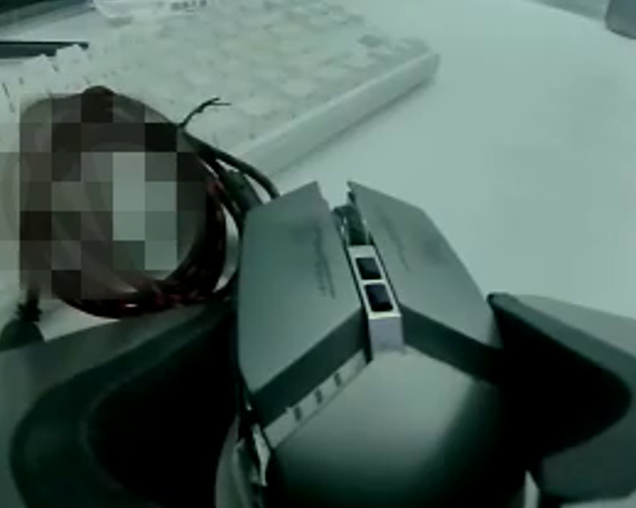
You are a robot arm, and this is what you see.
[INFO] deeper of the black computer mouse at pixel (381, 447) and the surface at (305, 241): The surface at (305, 241)
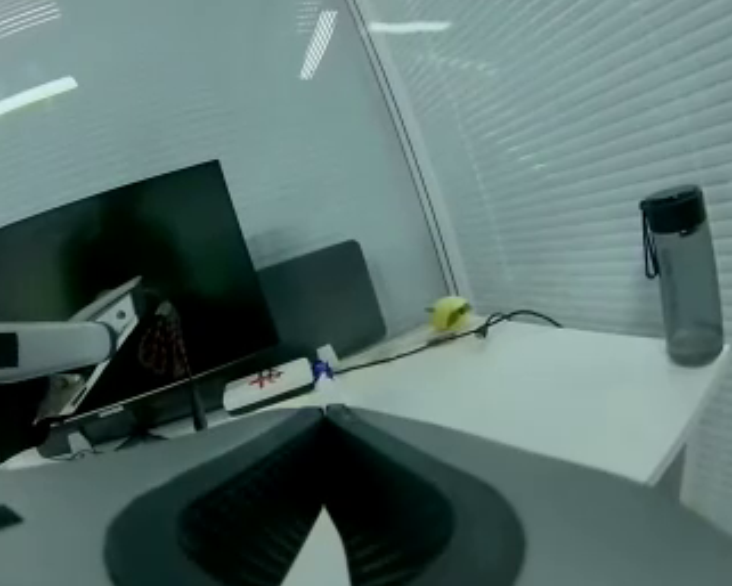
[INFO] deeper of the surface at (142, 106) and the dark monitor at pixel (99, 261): The surface at (142, 106)
